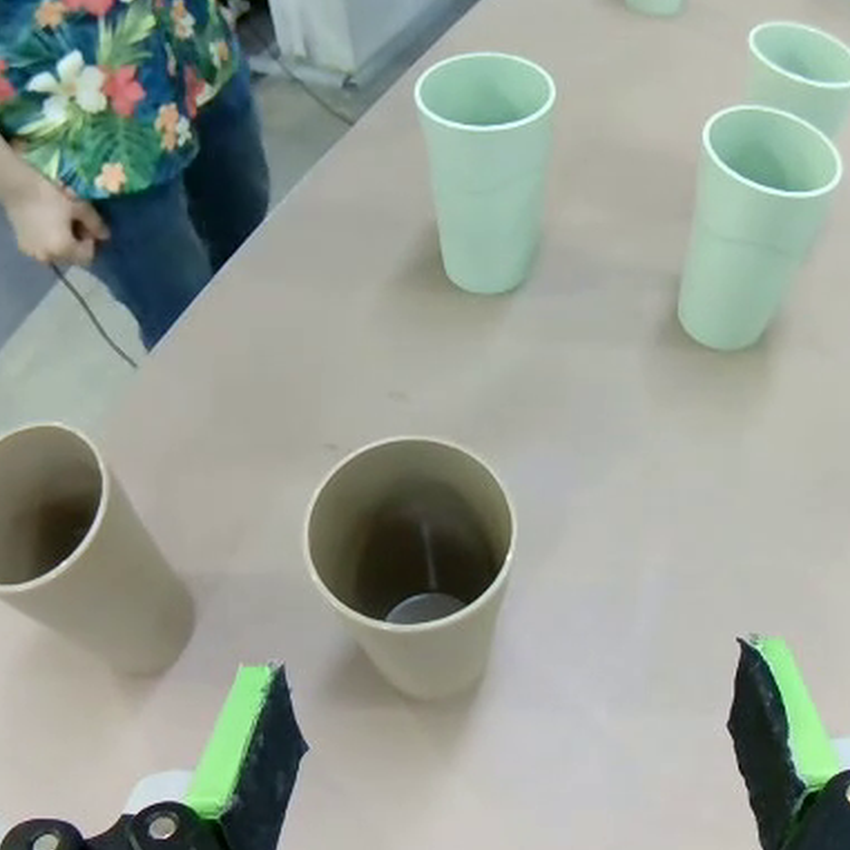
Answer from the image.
The tan cup located at (50, 534) is not as close as the mint cup located at (485, 103) to which side edge of the photo, right or left?
Answer:
Right
If this camera image were flipped horizontally once, which side of the mint cup located at (485, 103) would the tan cup located at (50, 534) be on: left or right?
Answer:
Right
If the items were listed from top to bottom as they appear in the image, would the mint cup located at (485, 103) come before the tan cup located at (50, 534)?
Answer:
Yes
